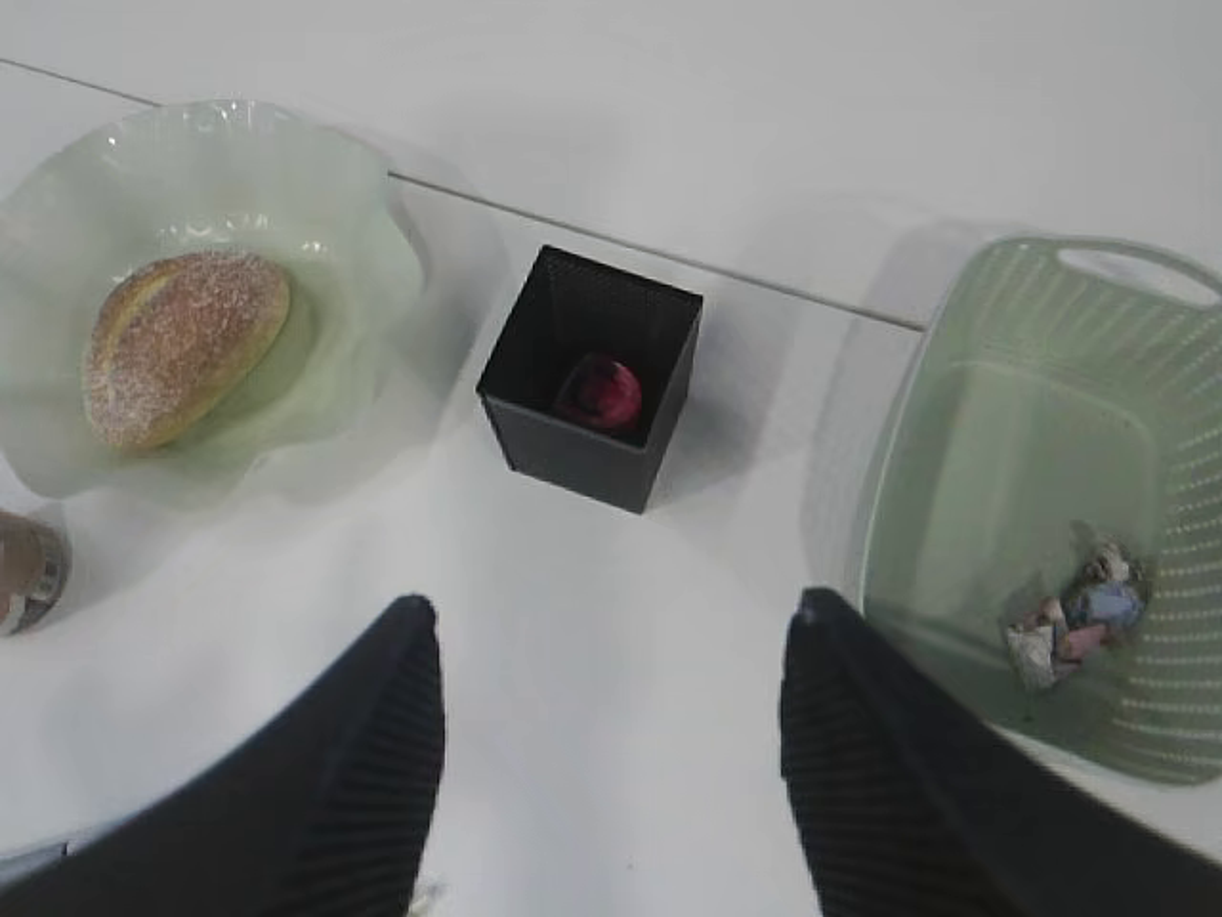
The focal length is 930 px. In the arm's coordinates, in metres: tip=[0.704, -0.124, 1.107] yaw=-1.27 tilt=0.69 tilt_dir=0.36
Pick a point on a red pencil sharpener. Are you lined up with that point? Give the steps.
Red pencil sharpener: pixel (606, 392)
Going straight down, the gripper lands at: (623, 658)
Error right in the image ≈ -0.008 m
Error up in the image ≈ 0.126 m
Image right, in the arm's axes = (cos(yaw), sin(yaw)) = (cos(-1.27), sin(-1.27)) = (0.296, -0.955)
Image up, in the arm's axes = (-sin(yaw), cos(yaw)) = (0.955, 0.296)
Move = error right · image right + error up · image up = -0.008 · (0.296, -0.955) + 0.126 · (0.955, 0.296) = (0.118, 0.045) m
New position = tip + move = (0.704, -0.124) + (0.118, 0.045) = (0.822, -0.079) m
Length of the move = √(0.118² + 0.045²) = 0.126 m
Lined up (within 0.02 m)? 0.126 ≥ 0.02, so no
